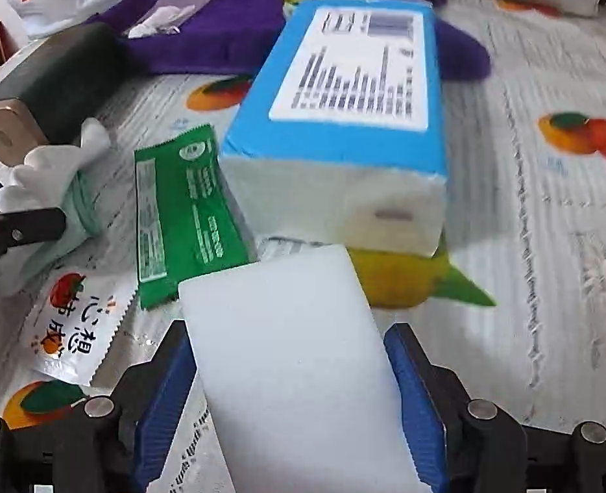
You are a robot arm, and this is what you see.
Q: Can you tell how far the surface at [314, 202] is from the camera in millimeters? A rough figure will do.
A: 160 mm
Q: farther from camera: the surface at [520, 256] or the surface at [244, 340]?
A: the surface at [520, 256]
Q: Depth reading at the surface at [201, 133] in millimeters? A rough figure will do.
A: 247 mm
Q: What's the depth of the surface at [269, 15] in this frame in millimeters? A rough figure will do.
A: 345 mm
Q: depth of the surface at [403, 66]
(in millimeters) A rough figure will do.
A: 167 mm
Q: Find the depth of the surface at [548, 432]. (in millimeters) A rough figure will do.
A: 70 mm
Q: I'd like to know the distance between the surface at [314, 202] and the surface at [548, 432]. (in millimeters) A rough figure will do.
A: 119 mm
